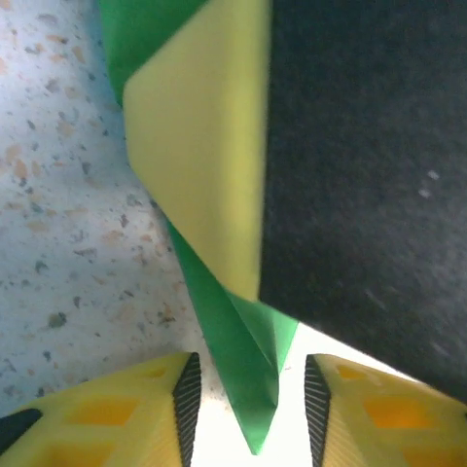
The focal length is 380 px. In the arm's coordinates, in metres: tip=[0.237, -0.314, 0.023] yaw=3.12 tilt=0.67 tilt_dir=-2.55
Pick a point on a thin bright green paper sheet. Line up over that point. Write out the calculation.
Thin bright green paper sheet: at (238, 351)
Going straight down, the gripper lands at: (238, 362)
Error right in the picture ~ 0.001 m
Error up in the picture ~ 0.003 m
Picture right, in the arm's axes = (cos(yaw), sin(yaw)) = (cos(3.12), sin(3.12)) = (-1.000, 0.022)
Picture up, in the arm's axes = (-sin(yaw), cos(yaw)) = (-0.022, -1.000)
Move = error right * picture right + error up * picture up = 0.001 * (-1.000, 0.022) + 0.003 * (-0.022, -1.000) = (-0.001, -0.003) m
Goal = tip + move = (0.237, -0.314) + (-0.001, -0.003) = (0.236, -0.317) m
Distance to move = sqrt((-0.001)**2 + (-0.003)**2) = 0.003 m
Lined up before the move (within 0.02 m)? 0.003 < 0.02, so yes
